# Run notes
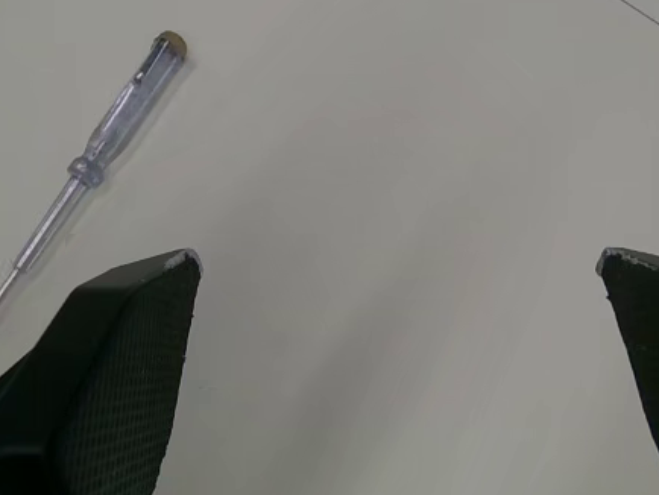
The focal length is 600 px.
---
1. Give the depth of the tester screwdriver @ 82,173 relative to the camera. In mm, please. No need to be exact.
223 mm.
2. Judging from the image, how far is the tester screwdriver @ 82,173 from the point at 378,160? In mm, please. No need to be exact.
114 mm.
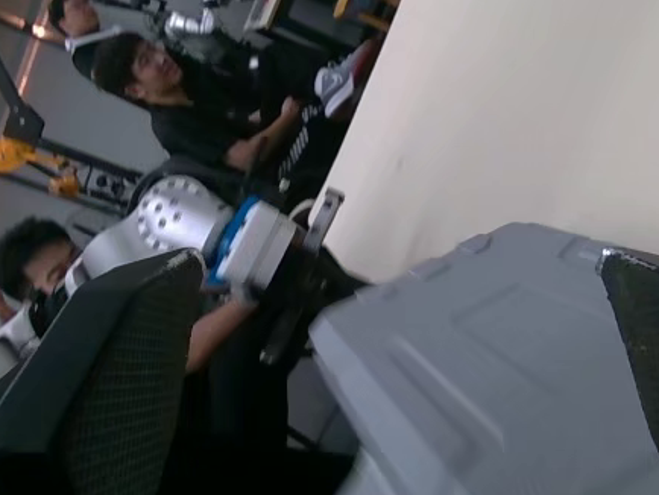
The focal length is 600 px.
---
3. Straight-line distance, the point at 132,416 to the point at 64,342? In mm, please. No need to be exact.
13 mm.
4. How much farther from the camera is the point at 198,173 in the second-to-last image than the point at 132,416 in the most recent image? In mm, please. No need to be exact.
159 mm.
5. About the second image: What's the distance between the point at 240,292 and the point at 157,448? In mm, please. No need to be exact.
278 mm.
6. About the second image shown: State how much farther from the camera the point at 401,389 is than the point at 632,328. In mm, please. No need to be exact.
115 mm.
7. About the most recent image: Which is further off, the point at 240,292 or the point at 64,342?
The point at 240,292.
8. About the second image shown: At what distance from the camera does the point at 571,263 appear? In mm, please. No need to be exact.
268 mm.
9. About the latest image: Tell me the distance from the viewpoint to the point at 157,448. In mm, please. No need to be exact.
83 mm.
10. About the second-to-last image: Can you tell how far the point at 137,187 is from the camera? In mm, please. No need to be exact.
229 mm.
